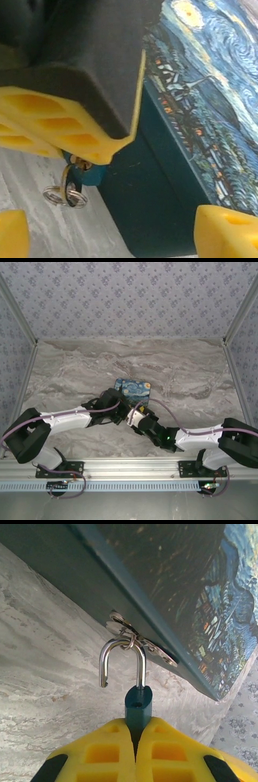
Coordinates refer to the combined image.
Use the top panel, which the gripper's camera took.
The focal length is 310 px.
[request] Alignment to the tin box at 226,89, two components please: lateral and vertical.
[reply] 6.0 cm to the right; 1.1 cm up
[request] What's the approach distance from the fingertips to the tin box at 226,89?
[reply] 7.8 cm
